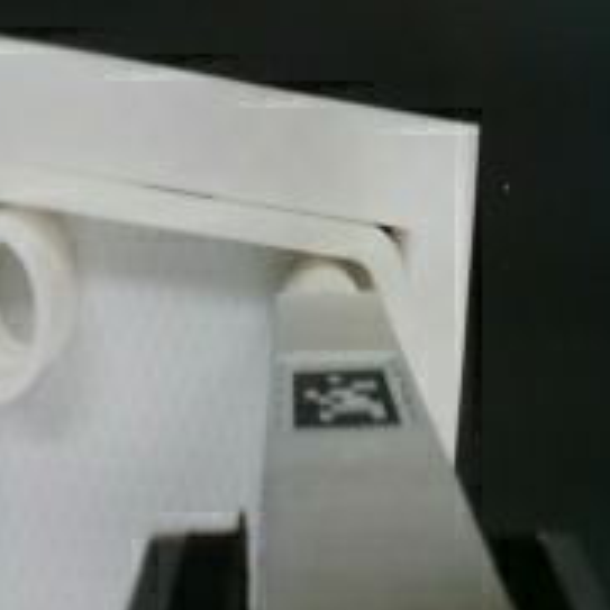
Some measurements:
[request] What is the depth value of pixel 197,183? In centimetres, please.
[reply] Roughly 16.3 cm
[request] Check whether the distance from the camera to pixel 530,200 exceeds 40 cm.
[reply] No
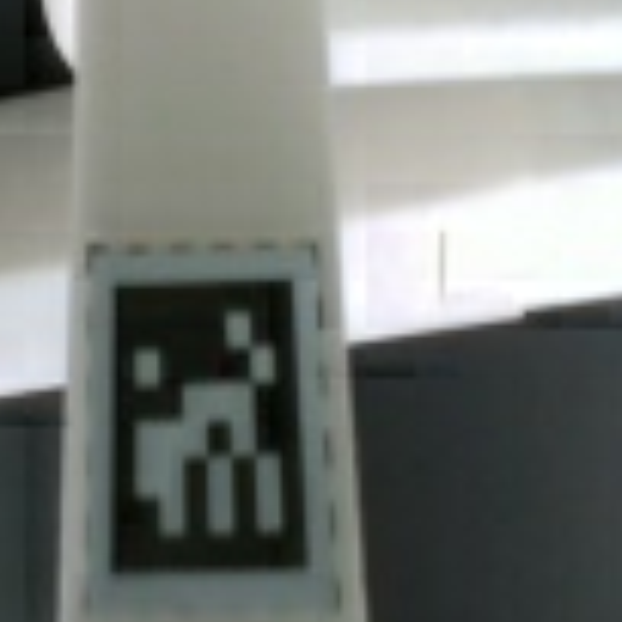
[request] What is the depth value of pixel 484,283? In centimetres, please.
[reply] Roughly 19.3 cm
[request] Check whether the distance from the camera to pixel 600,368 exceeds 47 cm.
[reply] No
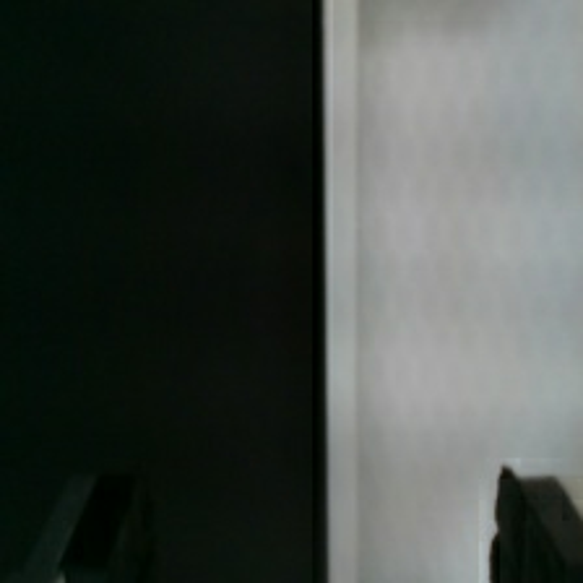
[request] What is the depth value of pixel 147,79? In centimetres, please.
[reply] Roughly 11.7 cm
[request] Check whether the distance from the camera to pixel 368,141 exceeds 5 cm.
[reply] Yes
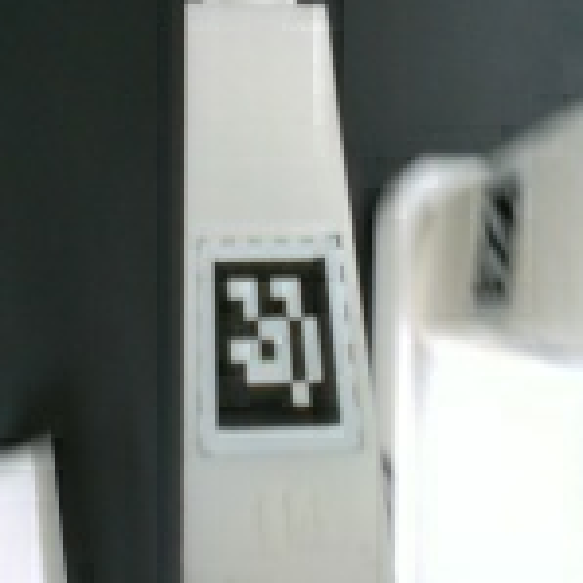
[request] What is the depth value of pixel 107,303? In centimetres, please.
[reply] Roughly 23.6 cm
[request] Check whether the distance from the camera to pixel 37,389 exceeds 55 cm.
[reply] No
